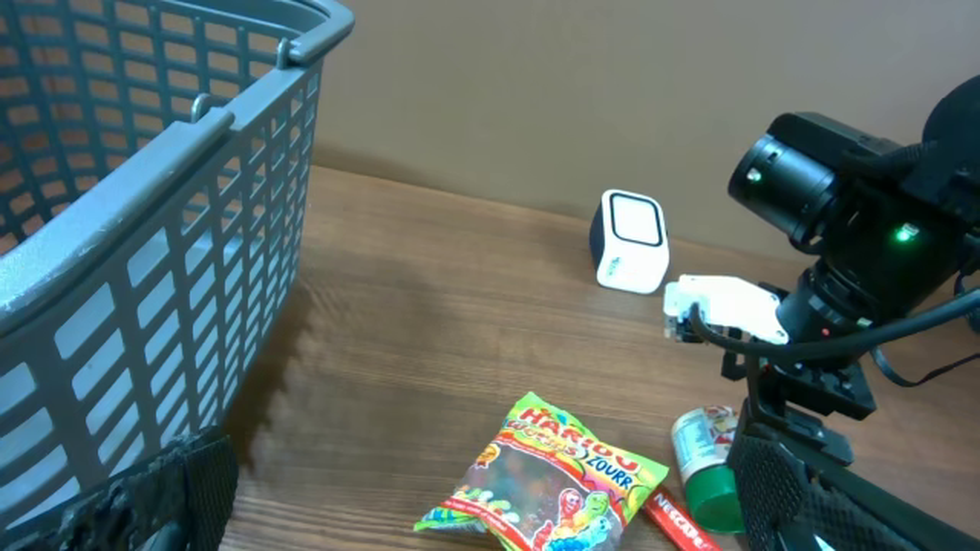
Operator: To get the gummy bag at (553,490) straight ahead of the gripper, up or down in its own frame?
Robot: The gripper should go down.
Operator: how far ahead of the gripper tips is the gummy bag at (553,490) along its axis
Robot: The gummy bag at (553,490) is 0.187 m ahead.
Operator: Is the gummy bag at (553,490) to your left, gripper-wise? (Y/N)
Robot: N
